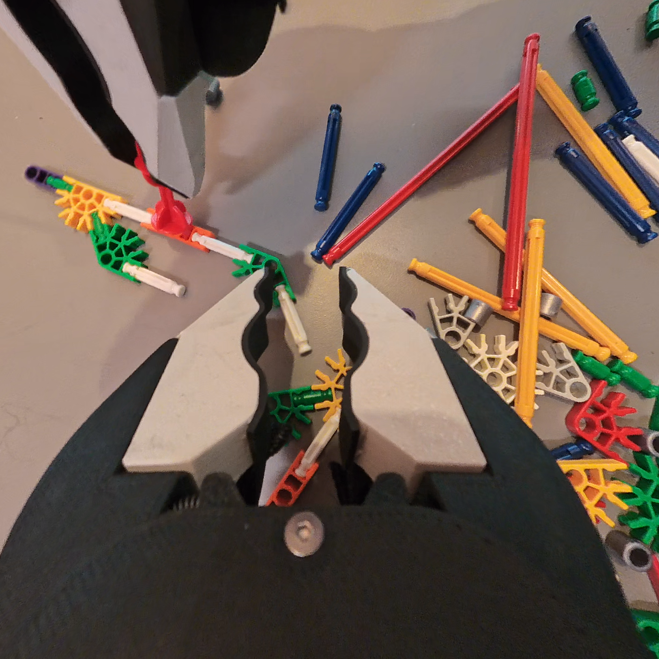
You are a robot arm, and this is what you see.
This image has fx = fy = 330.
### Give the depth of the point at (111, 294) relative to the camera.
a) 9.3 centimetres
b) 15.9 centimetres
b

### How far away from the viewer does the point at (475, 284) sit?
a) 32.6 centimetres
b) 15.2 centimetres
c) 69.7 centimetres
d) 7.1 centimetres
b

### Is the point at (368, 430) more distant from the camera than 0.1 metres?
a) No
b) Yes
a

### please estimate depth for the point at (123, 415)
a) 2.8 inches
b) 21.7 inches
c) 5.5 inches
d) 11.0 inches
a

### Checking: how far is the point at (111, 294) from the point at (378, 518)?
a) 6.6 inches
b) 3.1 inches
a

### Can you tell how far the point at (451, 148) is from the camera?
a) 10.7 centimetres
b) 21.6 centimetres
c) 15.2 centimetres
c

